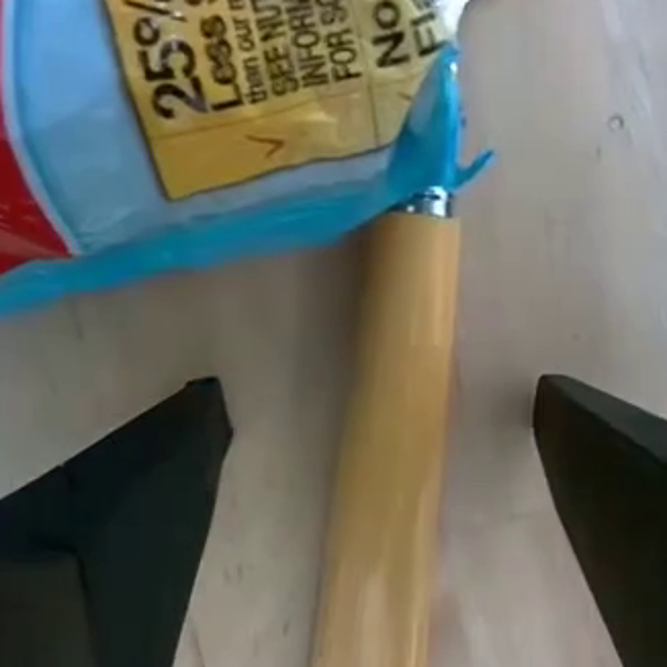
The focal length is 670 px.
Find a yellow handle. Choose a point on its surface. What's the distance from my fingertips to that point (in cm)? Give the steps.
Where the fingertips would meet: at (394, 415), depth ≈ 10.9 cm
Yellow handle: at (381, 547), depth ≈ 9.6 cm
Ahead = object depth − fingertip depth = 9.6 − 10.9 = -1.3 cm
Right of the fingertips ≈ -0.3 cm
Down from the fingertips ≈ 1.7 cm
Straight-line distance = √(ahead² + right² + down²) = √((-1.3)² + (-0.3)² + 1.7²) = 2.2 cm
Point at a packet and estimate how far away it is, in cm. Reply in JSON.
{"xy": [9, 121], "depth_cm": 6.4}
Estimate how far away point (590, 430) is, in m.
0.09
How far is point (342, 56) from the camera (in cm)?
6.5
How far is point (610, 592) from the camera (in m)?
0.09
